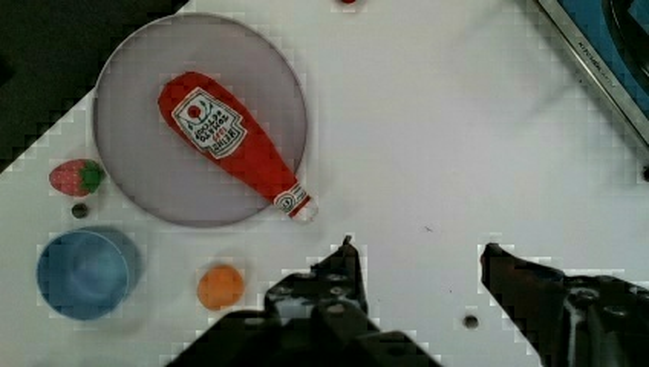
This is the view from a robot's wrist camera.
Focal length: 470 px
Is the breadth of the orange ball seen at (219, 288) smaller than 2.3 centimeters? No
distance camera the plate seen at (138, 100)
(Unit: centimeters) The plate seen at (138, 100) sits about 53.0 centimeters away.
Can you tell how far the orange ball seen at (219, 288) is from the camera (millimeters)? It's about 522 millimeters away.
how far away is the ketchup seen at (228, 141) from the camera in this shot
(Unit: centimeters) Depth: 48.7 centimeters.
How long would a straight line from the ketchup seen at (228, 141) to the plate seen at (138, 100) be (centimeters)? It comes to 12.8 centimeters.
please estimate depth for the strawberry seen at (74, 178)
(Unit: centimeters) About 50.9 centimeters from the camera.
